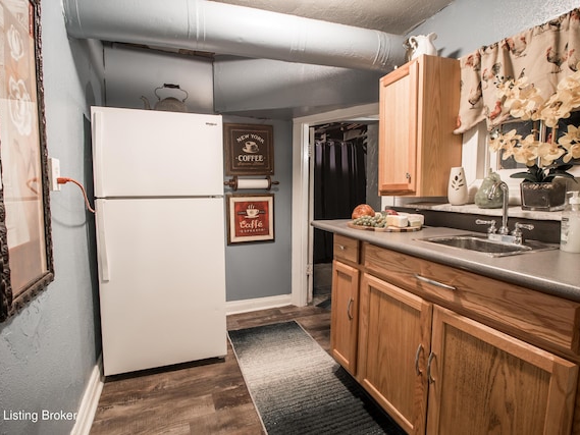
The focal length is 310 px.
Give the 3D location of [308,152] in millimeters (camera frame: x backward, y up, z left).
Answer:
(-3038, 649, -182)

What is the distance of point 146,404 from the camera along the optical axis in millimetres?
1720

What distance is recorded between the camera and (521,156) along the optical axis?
1.38 meters

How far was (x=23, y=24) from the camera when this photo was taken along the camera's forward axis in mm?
988

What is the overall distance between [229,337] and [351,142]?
371 centimetres

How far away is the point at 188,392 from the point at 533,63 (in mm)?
2519

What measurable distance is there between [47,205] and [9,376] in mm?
587

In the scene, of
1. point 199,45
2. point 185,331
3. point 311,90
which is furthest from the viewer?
point 311,90

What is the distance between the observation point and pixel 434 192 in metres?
1.82

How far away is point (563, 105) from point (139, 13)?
1.97m

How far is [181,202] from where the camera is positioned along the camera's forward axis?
196 centimetres

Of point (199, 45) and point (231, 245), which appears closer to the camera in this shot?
point (199, 45)

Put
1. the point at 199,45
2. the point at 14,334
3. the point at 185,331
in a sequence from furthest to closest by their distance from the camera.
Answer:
the point at 185,331, the point at 199,45, the point at 14,334

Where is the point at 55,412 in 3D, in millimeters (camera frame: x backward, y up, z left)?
(-1158, -742, 894)

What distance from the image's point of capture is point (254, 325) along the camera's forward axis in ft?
8.93

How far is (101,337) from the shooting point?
6.59 ft

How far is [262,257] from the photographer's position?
3.06 m

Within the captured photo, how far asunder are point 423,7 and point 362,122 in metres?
1.80

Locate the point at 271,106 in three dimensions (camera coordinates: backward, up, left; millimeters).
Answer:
(-2620, 954, 158)

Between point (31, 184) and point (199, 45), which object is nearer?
point (31, 184)

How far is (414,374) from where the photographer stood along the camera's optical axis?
128cm

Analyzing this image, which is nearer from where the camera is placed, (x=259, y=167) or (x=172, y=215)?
(x=172, y=215)

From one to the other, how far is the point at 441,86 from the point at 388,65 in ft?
1.50
